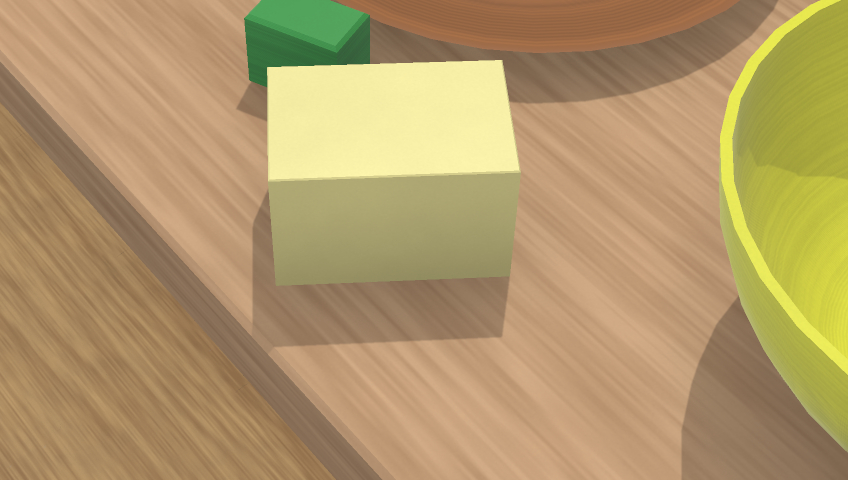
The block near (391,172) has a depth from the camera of 39.4 centimeters.
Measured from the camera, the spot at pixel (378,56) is 49.1 centimeters away.
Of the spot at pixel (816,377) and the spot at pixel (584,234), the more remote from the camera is the spot at pixel (584,234).
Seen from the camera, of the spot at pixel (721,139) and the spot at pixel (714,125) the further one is the spot at pixel (714,125).
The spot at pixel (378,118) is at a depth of 40.8 centimeters.
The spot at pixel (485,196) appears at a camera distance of 40.2 centimeters.
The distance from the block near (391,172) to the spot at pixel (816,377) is 12.5 centimeters.
